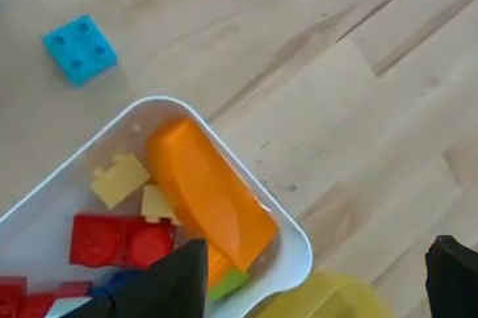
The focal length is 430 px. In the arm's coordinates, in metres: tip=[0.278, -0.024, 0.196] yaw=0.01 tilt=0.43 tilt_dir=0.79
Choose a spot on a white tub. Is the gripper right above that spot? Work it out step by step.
White tub: pixel (286, 235)
Going straight down, the gripper lands at: (218, 202)
Offset right in the image ≈ 0.046 m
Offset up in the image ≈ -0.023 m
Image right, in the arm's axes = (cos(yaw), sin(yaw)) = (cos(0.01), sin(0.01)) = (1.000, 0.010)
Image up, in the arm's axes = (-sin(yaw), cos(yaw)) = (-0.010, 1.000)
Move = offset right × image right + offset up × image up = 0.046 × (1.000, 0.010) + (-0.023) × (-0.010, 1.000) = (0.046, -0.023) m
New position = tip + move = (0.278, -0.024) + (0.046, -0.023) = (0.324, -0.047) m
Distance to move = √(0.046² + (-0.023)²) = 0.051 m
Lined up (within 0.02 m)? 0.051 ≥ 0.02, so no
